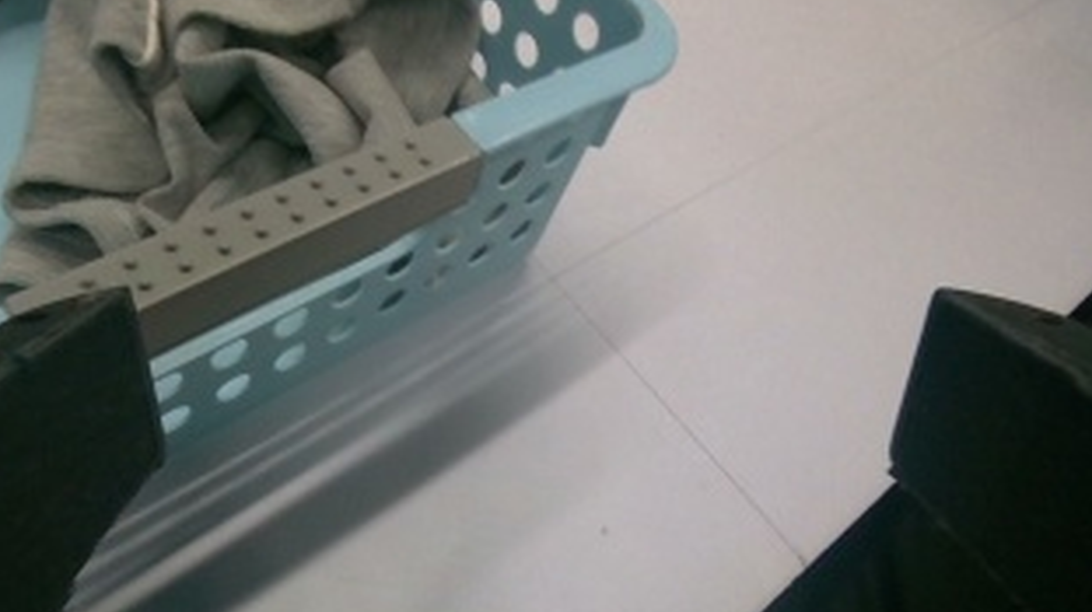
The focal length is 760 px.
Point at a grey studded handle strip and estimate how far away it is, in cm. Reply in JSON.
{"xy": [239, 253], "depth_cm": 11.3}
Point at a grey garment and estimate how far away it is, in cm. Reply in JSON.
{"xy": [229, 71], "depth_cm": 18.4}
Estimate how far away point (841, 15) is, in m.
0.330
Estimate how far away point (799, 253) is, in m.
0.255
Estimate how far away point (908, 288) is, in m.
0.257
